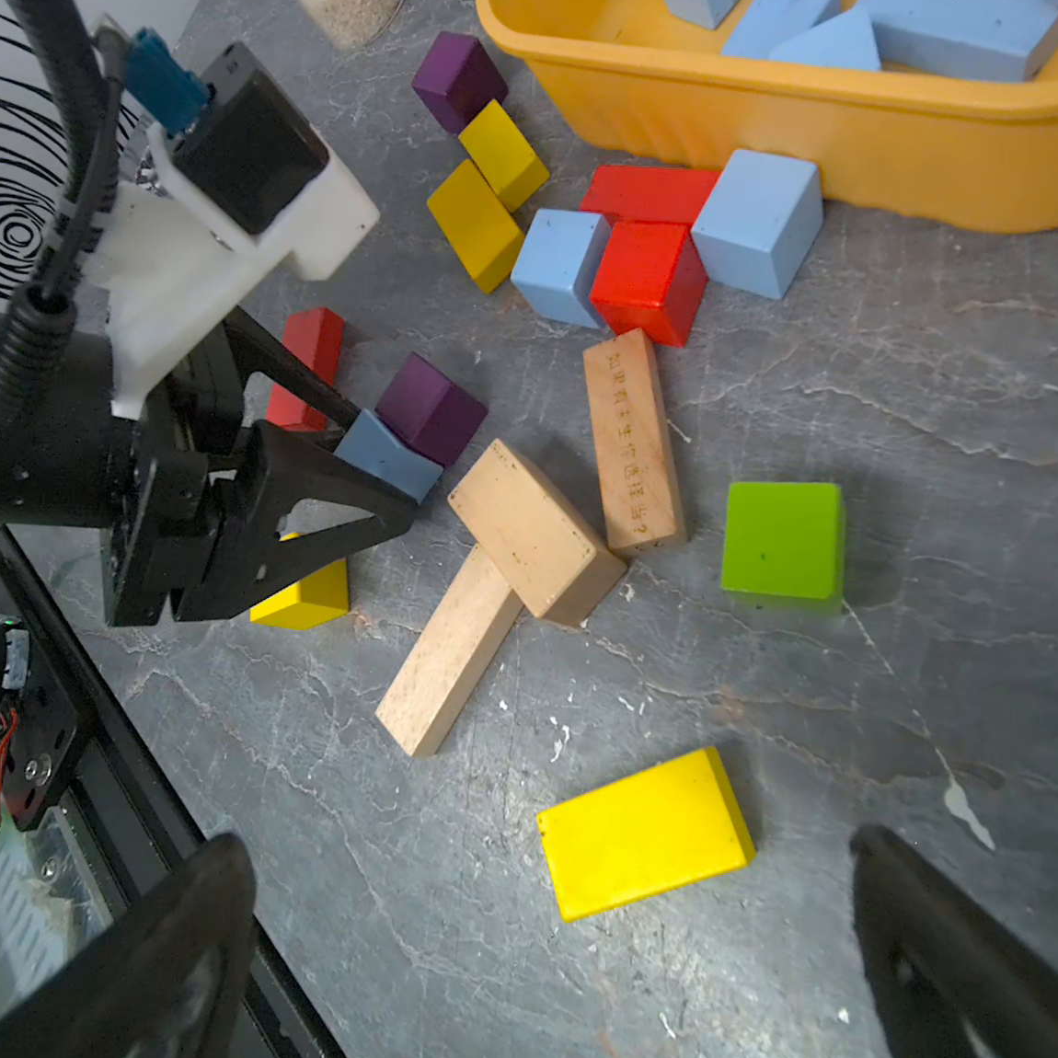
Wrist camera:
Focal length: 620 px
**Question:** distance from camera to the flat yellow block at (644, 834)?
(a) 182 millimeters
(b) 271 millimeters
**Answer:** a

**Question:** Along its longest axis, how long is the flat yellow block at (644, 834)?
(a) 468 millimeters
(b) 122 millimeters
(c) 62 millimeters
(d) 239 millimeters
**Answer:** c

